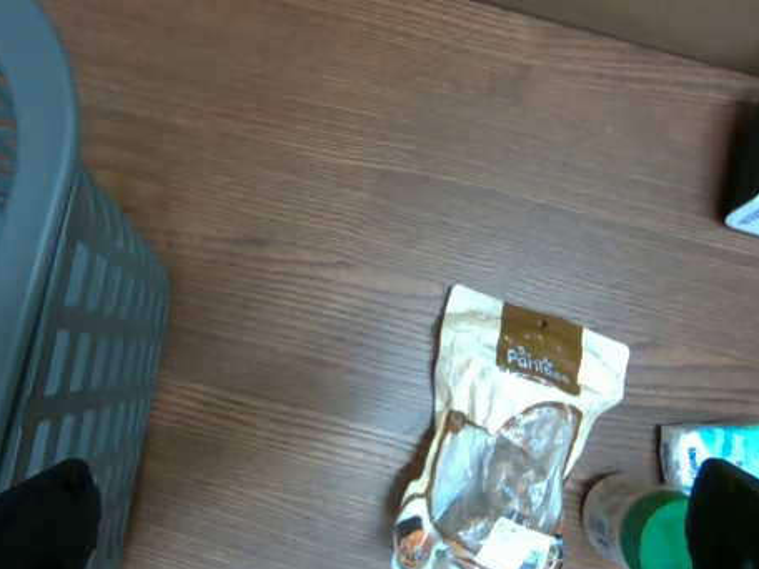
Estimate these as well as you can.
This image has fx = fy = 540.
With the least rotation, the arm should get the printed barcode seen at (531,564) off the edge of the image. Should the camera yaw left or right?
left
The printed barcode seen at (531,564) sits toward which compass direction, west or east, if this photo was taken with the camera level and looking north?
east
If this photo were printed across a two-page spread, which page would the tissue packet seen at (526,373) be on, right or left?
right
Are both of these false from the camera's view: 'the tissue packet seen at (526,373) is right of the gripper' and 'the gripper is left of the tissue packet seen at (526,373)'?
no
